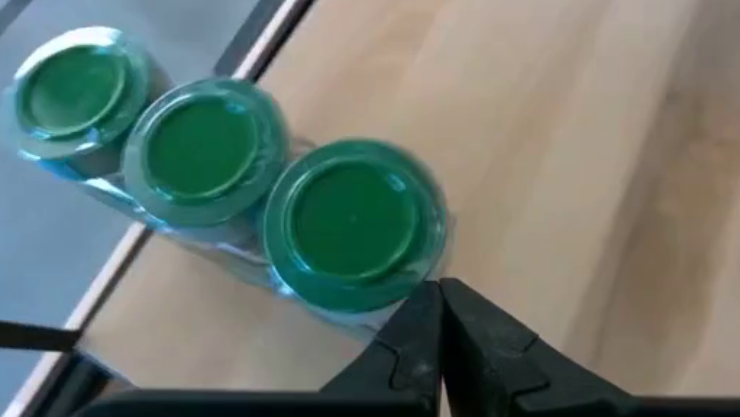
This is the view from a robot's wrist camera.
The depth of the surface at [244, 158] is 118 millimeters.
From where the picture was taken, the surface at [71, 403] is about 239 millimeters away.
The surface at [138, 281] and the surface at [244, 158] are 141 millimeters apart.
